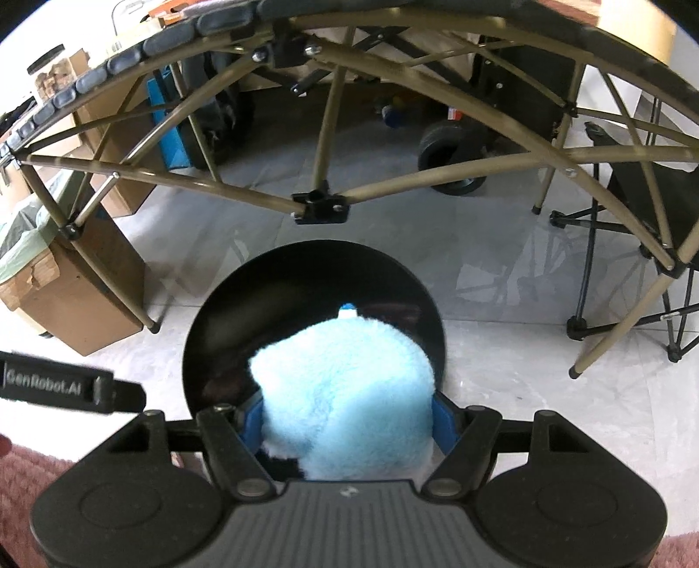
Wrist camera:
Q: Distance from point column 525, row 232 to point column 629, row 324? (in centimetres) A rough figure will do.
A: 39 centimetres
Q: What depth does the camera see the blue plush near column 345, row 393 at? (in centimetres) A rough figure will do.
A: 12 centimetres
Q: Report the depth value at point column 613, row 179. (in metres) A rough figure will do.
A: 0.49 metres
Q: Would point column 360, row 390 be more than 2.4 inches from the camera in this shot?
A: yep
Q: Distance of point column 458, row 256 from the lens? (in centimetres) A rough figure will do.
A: 63 centimetres
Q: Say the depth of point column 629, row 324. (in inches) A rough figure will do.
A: 13 inches
